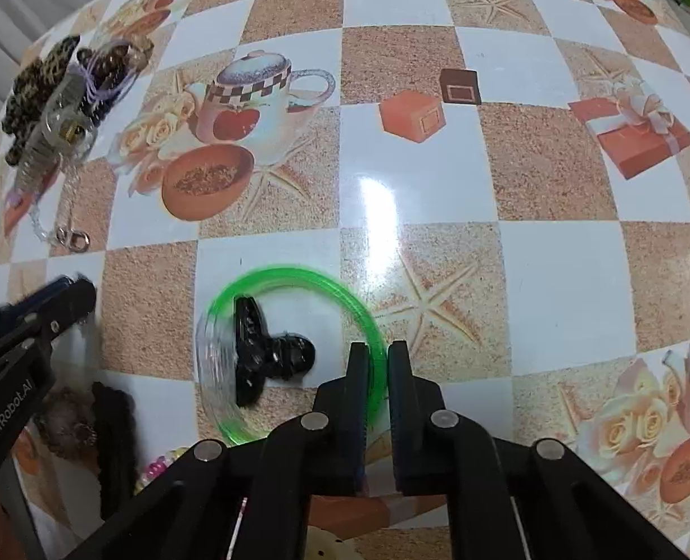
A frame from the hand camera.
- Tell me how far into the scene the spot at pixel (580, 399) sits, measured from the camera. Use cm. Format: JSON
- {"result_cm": 11.5}
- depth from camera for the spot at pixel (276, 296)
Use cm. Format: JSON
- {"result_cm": 14.0}
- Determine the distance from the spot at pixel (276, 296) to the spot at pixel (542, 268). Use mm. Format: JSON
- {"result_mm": 112}
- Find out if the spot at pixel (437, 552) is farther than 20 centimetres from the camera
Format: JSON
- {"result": false}
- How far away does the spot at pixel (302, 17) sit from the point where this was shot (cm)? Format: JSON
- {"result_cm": 17.1}
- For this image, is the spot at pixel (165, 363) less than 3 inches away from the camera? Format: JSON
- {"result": false}
